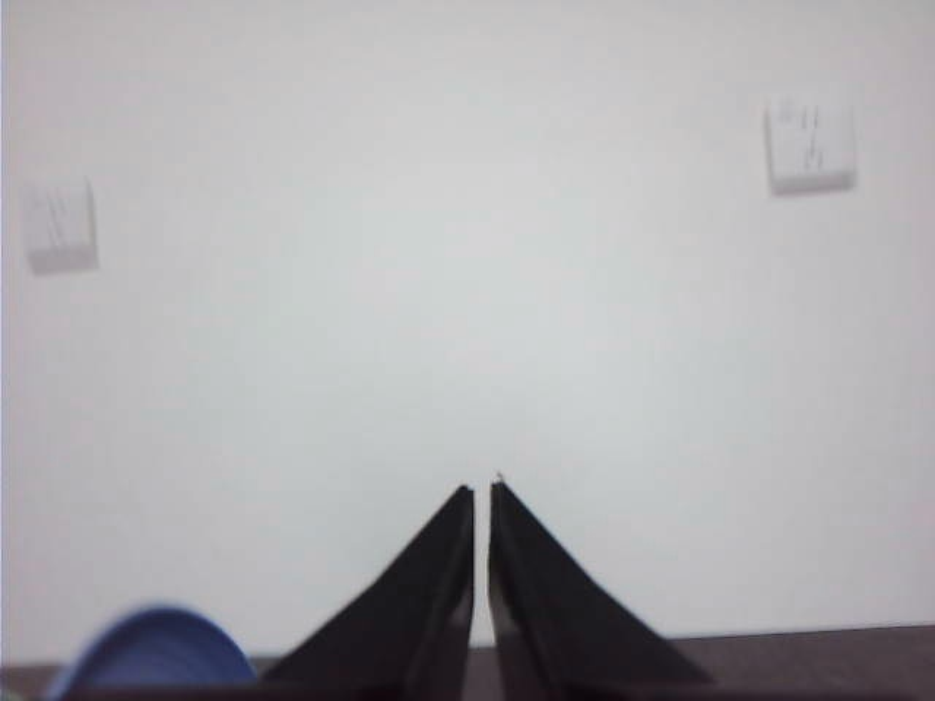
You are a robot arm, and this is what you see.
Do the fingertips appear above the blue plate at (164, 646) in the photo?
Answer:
Yes.
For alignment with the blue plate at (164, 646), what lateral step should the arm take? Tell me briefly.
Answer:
17.3 centimeters left.
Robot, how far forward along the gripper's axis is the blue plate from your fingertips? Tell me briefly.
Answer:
17.6 centimeters more.
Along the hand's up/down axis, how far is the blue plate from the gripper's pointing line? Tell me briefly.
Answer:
Shift 21.2 centimeters down to line up.
